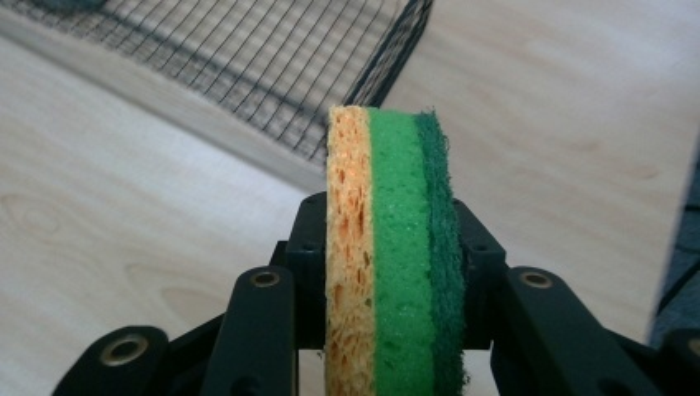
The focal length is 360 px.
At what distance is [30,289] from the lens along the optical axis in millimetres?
213

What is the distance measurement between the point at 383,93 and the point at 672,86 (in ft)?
0.70

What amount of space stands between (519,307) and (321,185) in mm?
180

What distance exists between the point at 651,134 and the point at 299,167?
248mm

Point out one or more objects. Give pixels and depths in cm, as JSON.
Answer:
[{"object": "sponge", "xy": [388, 248], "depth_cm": 7.0}]

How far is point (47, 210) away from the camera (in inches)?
8.97

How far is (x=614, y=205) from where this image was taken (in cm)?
23.5

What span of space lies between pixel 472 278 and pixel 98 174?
0.25m

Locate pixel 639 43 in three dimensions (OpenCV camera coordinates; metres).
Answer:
(0.224, -0.119, 0.275)

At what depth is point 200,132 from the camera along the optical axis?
0.25 meters

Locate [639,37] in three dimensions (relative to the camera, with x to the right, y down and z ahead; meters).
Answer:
(0.226, -0.125, 0.277)

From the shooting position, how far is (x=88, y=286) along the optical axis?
215 mm

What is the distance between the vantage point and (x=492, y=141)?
0.25 meters

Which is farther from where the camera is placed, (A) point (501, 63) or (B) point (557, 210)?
(A) point (501, 63)

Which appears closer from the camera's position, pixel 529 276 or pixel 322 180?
pixel 529 276

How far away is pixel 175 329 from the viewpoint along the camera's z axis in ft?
0.69

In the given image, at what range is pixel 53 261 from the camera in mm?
218

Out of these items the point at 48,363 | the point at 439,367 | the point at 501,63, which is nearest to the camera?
the point at 439,367
